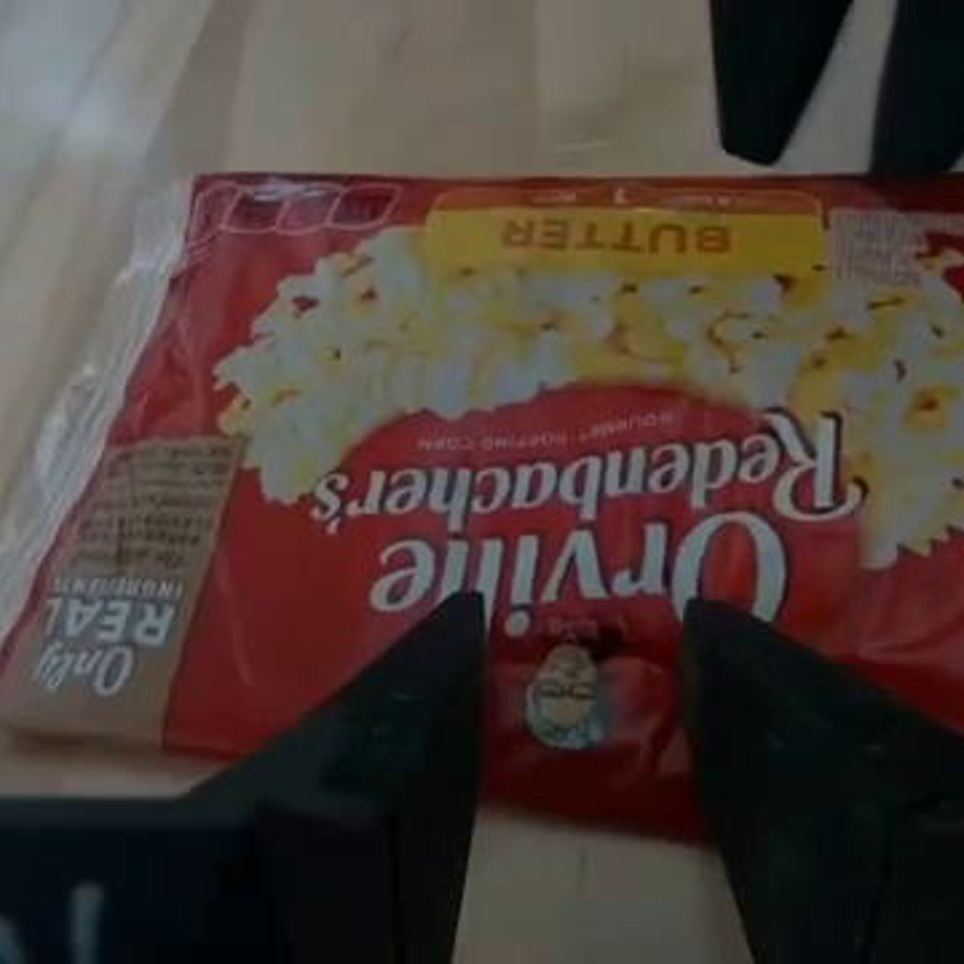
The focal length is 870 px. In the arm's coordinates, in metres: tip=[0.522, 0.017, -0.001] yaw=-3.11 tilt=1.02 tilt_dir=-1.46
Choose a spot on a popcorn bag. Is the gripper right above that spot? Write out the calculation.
Popcorn bag: pixel (673, 510)
Spot straight below the gripper: (598, 641)
Error right in the picture ≈ 0.010 m
Error up in the picture ≈ 0.012 m
Picture right, in the arm's axes = (cos(yaw), sin(yaw)) = (cos(-3.11), sin(-3.11)) = (-1.000, -0.032)
Picture up, in the arm's axes = (-sin(yaw), cos(yaw)) = (0.032, -1.000)
Move = error right × picture right + error up × picture up = 0.010 × (-1.000, -0.032) + 0.012 × (0.032, -1.000) = (-0.010, -0.012) m
Goal = tip + move = (0.522, 0.017) + (-0.010, -0.012) = (0.512, 0.005) m
Distance to move = √((-0.010)² + (-0.012)²) = 0.016 m
Lined up (within 0.02 m)? 0.016 < 0.02, so yes
